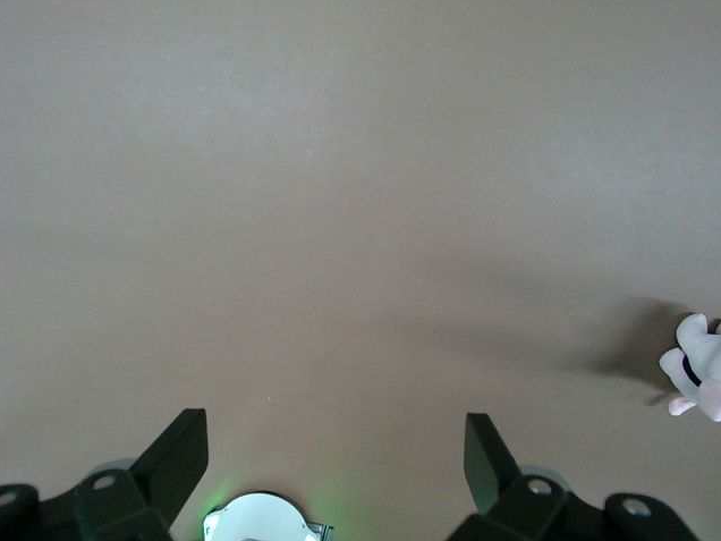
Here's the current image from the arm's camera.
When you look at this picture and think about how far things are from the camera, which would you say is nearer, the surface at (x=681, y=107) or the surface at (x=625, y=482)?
The surface at (x=681, y=107)
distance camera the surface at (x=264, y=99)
Roughly 54.4 cm
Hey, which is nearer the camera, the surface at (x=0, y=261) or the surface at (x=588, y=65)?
The surface at (x=588, y=65)
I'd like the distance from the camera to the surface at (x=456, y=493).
Roughly 64.5 cm
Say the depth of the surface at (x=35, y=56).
Roughly 54.7 cm
